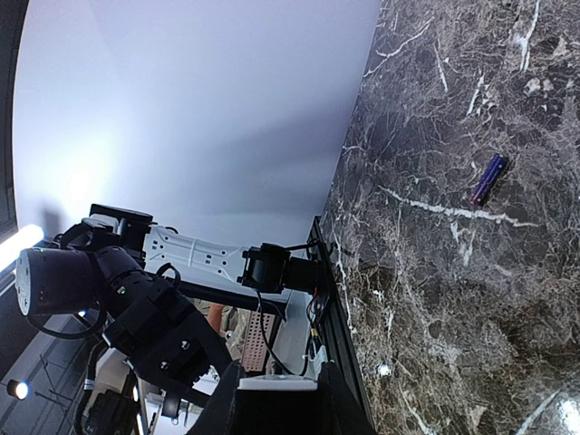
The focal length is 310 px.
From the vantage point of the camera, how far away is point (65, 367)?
3299 mm

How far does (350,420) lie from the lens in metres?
0.062

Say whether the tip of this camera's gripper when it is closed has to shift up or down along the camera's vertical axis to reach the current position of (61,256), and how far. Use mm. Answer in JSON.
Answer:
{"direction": "up", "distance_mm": 20}

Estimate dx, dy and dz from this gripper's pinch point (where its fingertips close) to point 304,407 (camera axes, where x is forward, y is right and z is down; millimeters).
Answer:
(-21, 6, -1)

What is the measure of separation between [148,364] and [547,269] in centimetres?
26.0

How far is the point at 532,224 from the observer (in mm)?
147

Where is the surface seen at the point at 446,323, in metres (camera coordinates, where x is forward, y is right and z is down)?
(0.210, 0.129, 0.082)

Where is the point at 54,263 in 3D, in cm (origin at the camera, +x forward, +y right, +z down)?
(20.3, -18.3, 3.6)

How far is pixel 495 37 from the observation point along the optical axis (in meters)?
0.192

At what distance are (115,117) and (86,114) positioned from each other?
0.298 feet

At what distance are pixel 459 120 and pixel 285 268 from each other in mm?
395

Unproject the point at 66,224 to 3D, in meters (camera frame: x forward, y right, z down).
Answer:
(0.775, -0.640, 0.018)

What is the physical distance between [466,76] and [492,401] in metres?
0.269

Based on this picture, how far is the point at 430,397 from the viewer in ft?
0.645

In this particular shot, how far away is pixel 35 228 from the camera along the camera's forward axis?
27.27 inches

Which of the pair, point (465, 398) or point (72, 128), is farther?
point (72, 128)

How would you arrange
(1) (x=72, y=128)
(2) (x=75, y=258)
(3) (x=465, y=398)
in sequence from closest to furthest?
(3) (x=465, y=398), (2) (x=75, y=258), (1) (x=72, y=128)

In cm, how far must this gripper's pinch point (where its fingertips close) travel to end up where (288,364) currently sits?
64.8

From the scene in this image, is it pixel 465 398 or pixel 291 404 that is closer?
pixel 291 404

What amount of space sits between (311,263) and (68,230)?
1.364ft

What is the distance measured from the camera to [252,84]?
650 mm

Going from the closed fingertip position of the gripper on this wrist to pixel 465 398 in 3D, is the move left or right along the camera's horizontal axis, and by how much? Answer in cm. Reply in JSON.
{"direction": "right", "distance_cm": 12.5}

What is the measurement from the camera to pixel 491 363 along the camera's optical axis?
151 millimetres

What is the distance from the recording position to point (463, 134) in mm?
236

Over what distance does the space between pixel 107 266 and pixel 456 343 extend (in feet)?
0.975

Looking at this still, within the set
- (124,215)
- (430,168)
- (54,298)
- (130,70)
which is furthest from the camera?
(130,70)
